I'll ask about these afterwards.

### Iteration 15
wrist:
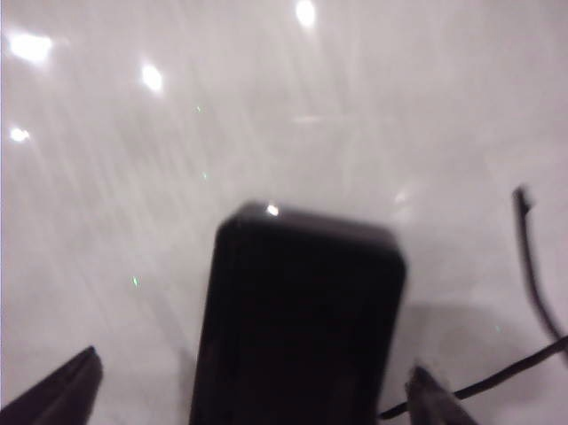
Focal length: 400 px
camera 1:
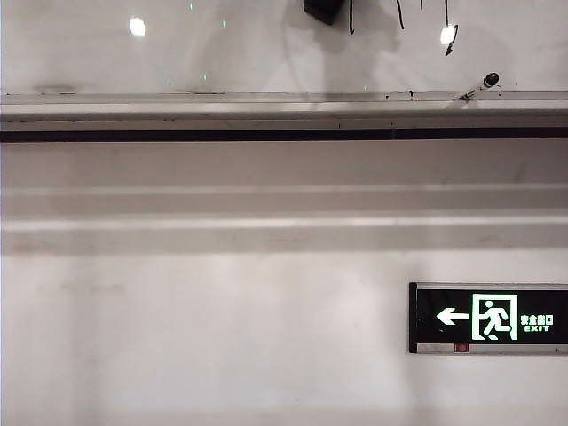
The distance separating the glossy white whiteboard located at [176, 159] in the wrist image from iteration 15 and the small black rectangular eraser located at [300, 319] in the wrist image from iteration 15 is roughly 6.8 centimeters.
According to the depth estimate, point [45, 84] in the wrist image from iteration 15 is 13.8 centimeters from the camera.

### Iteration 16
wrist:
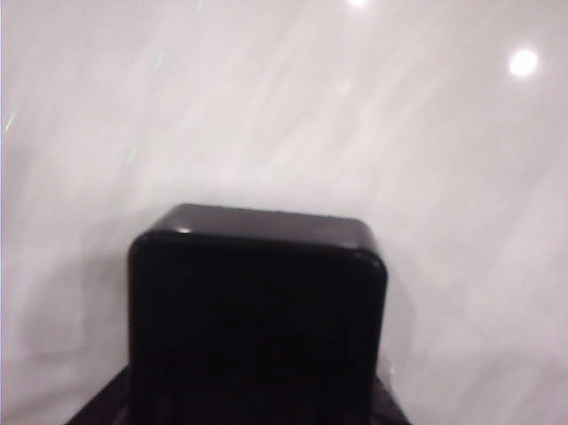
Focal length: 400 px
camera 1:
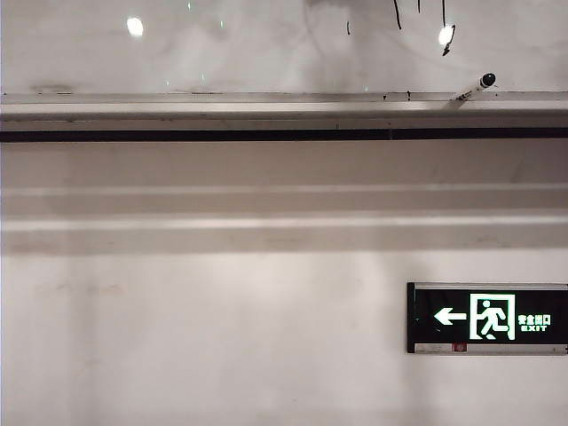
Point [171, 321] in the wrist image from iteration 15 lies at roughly 14.5 centimeters from the camera.
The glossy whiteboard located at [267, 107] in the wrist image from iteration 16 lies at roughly 9.9 centimeters from the camera.
